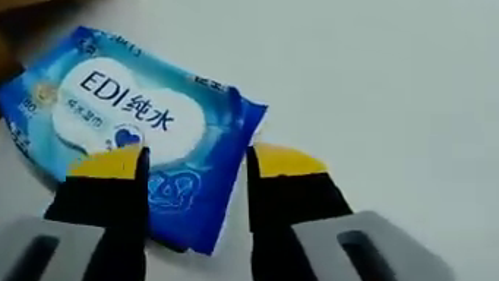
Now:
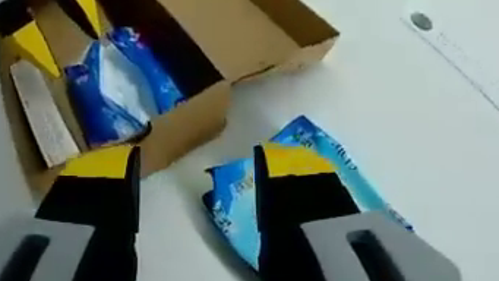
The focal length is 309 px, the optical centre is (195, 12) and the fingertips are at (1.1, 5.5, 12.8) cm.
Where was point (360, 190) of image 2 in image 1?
[151, 70]
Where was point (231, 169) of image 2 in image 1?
[14, 90]
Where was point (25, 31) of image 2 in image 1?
out of view
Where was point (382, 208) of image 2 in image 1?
[183, 79]
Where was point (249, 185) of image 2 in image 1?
[40, 100]
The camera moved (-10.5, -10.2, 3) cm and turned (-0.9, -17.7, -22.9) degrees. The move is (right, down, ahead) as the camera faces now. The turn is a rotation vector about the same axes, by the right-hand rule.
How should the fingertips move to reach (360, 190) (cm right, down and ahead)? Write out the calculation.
Same point in image 1: (151, 70)
Lens distortion: too large to triangulate
Depth by eye ~ 18.5 cm
Right of the camera ~ 12.8 cm
Down from the camera ~ 13.9 cm
From the fingertips = (right, down, depth) - fingertips = (12.8, 13.9, 18.5) - (1.1, 5.5, 12.8) = (11.7, 8.4, 5.7) cm
Between the fingers? no
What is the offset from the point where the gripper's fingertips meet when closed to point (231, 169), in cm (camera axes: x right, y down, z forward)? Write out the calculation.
Same point in image 1: (14, 90)
Lens distortion: too large to triangulate
Depth by eye ~ 19.7 cm
Right of the camera ~ 2.5 cm
Down from the camera ~ 11.0 cm
From the fingertips = (right, down, depth) - fingertips = (2.5, 11.0, 19.7) - (1.1, 5.5, 12.8) = (1.4, 5.5, 6.9) cm
Between the fingers? no
